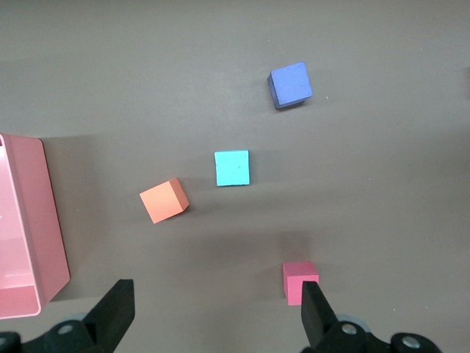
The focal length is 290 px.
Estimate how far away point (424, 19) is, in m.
0.52
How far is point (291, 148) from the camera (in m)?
0.55
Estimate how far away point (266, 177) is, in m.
0.56
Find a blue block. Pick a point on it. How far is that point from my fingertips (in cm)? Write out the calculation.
Where the fingertips would meet: at (219, 287), depth ≈ 16.4 cm
Blue block: at (289, 82), depth ≈ 47.7 cm
Forward = object depth - fingertip depth = 47.7 - 16.4 = 31.3 cm
Right of the fingertips ≈ 9.8 cm
Down from the fingertips ≈ -22.5 cm
Distance = √(forward² + right² + down²) = √(31.3² + 9.8² + (-22.5)²) = 39.8 cm
